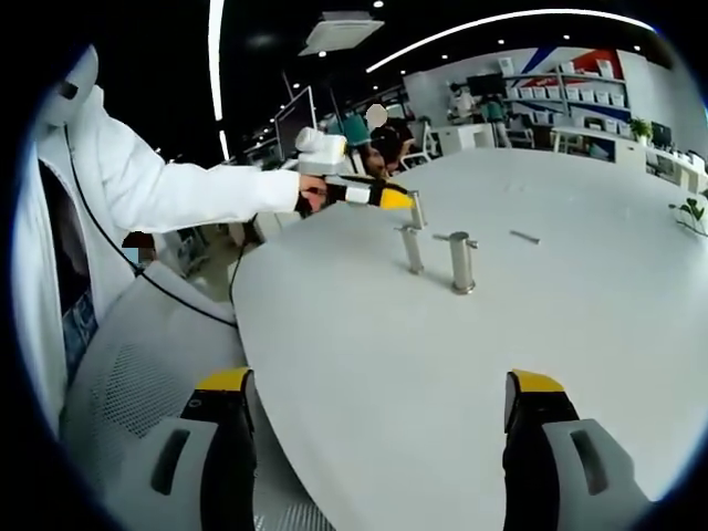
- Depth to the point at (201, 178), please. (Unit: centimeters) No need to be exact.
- About 26 centimeters.
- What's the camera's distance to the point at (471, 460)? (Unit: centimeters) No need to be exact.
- It's about 10 centimeters away.
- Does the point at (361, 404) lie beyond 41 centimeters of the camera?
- Nope.
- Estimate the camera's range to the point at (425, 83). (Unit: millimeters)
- 4056 millimeters.
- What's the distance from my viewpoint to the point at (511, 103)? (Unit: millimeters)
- 3428 millimeters.
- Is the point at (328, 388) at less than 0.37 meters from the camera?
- Yep.
